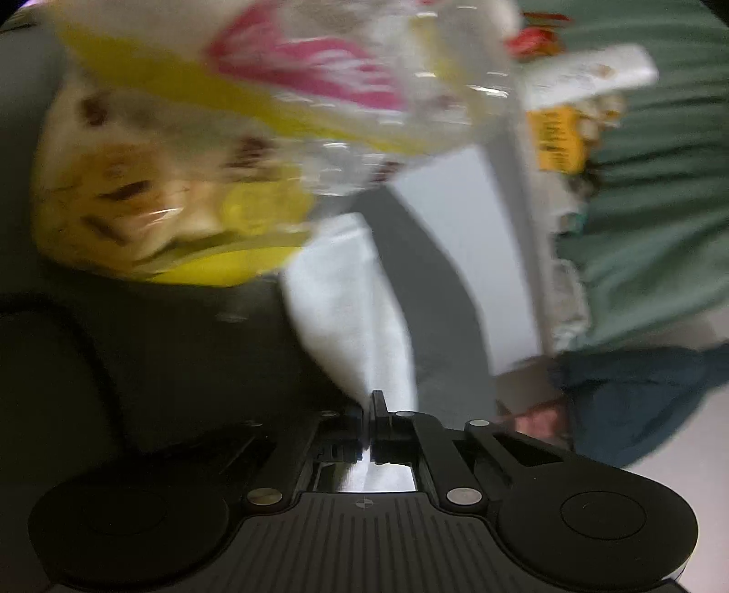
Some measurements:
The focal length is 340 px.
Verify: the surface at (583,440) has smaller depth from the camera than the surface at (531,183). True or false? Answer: false
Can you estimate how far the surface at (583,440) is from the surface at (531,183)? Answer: 113.3cm
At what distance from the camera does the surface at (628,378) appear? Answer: 101.8cm
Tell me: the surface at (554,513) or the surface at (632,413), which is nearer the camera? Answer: the surface at (554,513)
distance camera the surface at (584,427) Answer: 109.9cm
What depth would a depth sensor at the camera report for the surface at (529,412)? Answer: 126.6cm
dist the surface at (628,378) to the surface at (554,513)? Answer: 141.5cm
